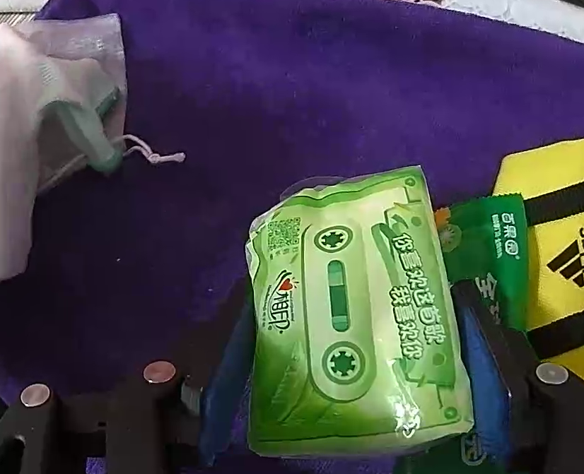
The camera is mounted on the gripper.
> Along the viewing direction, how far away is the green tissue pack seen at 354,319 (inches)?
3.9
> How far apart are the purple fleece towel seen at 347,65 and the spot at 413,238 in real space, point to point (inches)?
4.4
> Please report the distance between the lens and the purple fleece towel seen at 347,65. (in inches)
7.3
> Compute the depth of the spot at 413,238 in camera coordinates. (in inches)
4.2
> Along the viewing direction, how far away is the spot at 118,131 (inches)?
7.9
